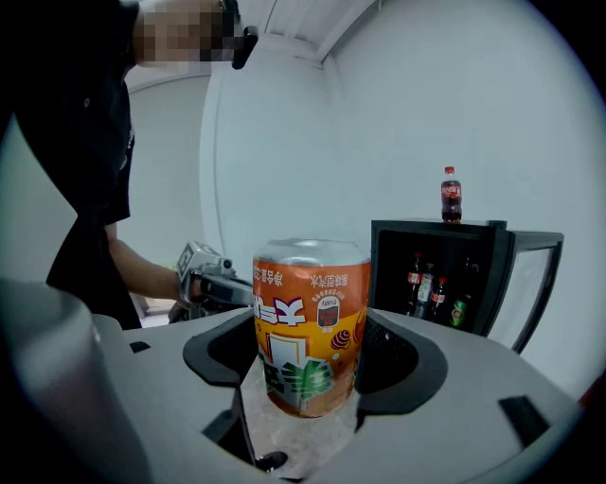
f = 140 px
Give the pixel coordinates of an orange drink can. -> [310, 311]
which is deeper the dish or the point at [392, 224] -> No dish in view, so I can't say.
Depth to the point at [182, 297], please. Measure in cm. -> approx. 19.9 cm
